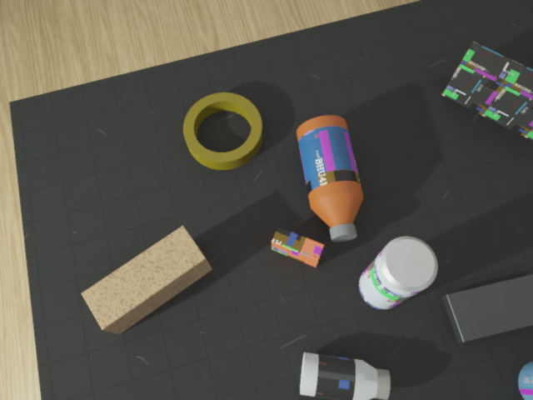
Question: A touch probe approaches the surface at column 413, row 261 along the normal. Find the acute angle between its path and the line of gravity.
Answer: 0°

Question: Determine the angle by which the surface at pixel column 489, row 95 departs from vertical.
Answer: 0°

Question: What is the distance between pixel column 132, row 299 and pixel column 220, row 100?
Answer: 28.3 cm

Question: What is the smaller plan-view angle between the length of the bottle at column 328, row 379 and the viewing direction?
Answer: 79°

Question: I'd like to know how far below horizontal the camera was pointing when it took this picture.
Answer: 70°

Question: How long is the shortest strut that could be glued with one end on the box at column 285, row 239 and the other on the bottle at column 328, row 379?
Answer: 10.1 cm

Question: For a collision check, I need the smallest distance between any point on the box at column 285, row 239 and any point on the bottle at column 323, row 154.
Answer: 1.2 cm

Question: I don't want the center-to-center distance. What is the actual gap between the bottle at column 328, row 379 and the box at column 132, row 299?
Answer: 14.6 cm

